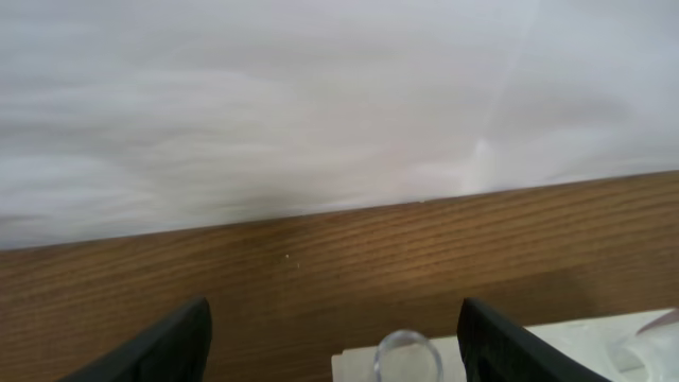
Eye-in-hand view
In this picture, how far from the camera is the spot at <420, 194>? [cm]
28.9 centimetres
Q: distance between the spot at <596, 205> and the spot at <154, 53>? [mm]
343 millimetres
